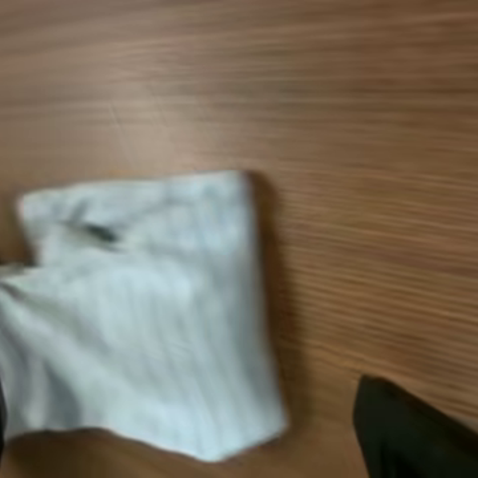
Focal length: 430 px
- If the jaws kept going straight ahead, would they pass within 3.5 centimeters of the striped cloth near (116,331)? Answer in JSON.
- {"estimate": false}
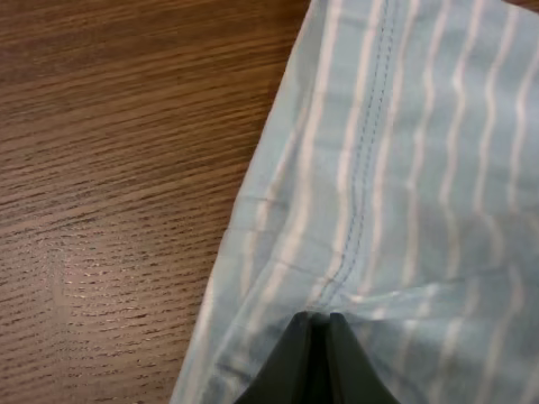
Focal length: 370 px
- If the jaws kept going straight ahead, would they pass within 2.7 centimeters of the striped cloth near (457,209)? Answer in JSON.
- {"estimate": false}
